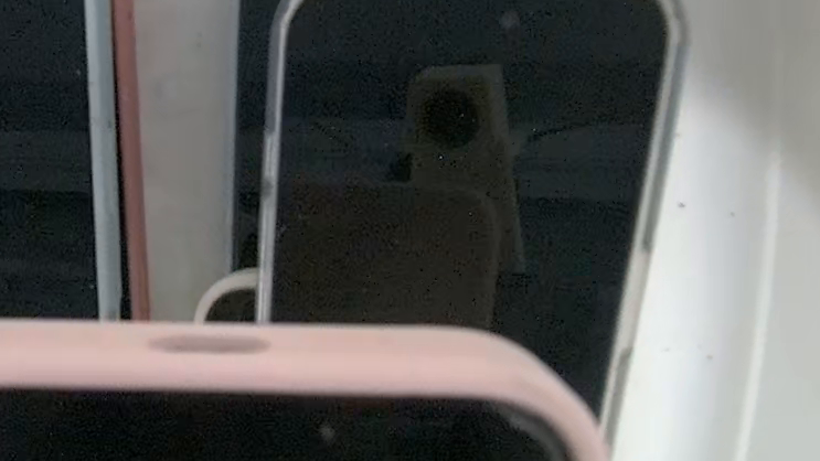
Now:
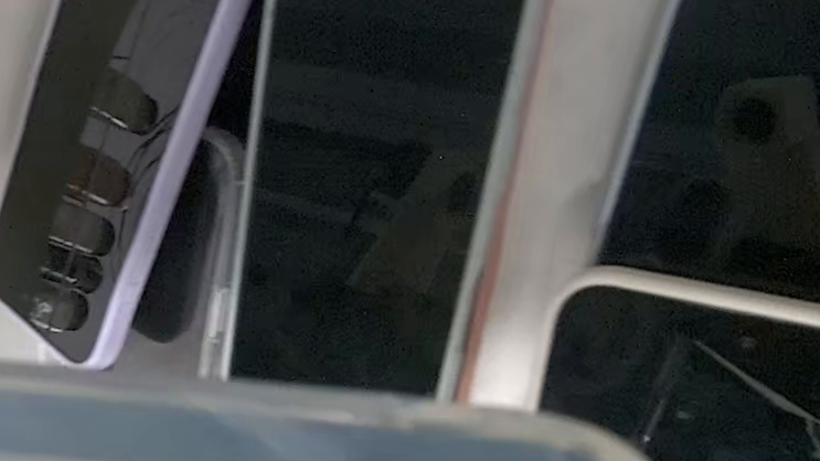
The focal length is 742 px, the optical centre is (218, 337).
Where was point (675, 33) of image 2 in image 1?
[247, 24]
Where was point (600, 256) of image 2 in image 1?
[236, 262]
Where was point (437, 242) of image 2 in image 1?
[63, 281]
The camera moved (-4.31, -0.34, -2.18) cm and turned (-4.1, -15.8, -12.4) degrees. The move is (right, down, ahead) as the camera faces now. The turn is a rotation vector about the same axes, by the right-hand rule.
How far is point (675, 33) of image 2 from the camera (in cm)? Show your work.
Same point in image 1: (247, 24)
Lens distortion: small, but non-square pixels can throw off triangulation
Estimated depth ≈ 18.3 cm
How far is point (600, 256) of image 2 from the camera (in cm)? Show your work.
Same point in image 1: (236, 262)
Lens distortion: small
Without the rotation = (236, 262) rotated by (4.1, 15.8, 12.4) degrees = (470, 232)
Shift in x = 470 - 600 = -130 px
Pixels from centre = 470 - 218 = 252 px
Depth = (focal length · move right - pixels from centre · move ahead) / shift = (742 · (-4.31) - 252 · (-2.18)) / (-130) = (-3198.02 - (-549.36)) / (-130) = -2648.66 / (-130) = 20.4 cm
